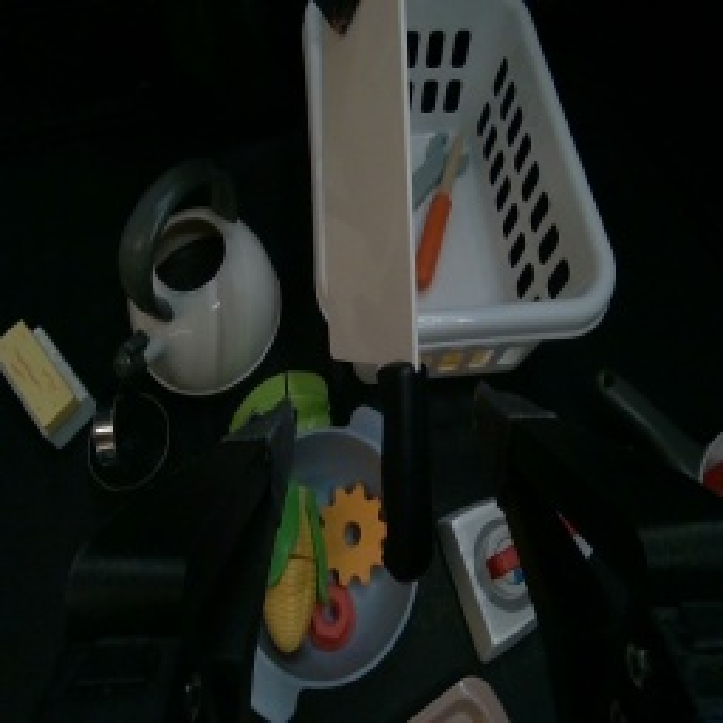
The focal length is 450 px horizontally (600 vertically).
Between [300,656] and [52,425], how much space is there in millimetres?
228

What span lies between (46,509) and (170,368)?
12.1 cm

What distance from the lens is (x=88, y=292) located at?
1.315 ft

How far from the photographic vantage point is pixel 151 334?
334 mm

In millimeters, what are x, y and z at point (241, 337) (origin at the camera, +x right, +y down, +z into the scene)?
(-99, -13, 359)

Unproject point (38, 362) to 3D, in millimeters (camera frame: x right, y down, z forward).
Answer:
(-256, 2, 346)

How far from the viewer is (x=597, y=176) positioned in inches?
20.15

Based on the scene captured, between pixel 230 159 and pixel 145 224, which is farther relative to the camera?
pixel 230 159

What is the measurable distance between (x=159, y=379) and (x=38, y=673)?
0.17 m

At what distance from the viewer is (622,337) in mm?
427

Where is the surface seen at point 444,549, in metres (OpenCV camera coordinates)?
(0.063, 0.110, 0.343)

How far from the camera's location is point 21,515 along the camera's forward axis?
1.084ft

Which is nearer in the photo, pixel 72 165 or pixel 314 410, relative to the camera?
pixel 314 410

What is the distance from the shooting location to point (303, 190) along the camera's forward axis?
46.4 centimetres

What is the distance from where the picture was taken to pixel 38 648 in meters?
0.30

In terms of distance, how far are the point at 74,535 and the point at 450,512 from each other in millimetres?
286

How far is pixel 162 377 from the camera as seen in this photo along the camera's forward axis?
0.35 meters

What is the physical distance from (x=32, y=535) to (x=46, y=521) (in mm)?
11

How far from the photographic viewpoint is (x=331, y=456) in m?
0.33

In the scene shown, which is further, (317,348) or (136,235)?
(317,348)

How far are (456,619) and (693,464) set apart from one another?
213mm
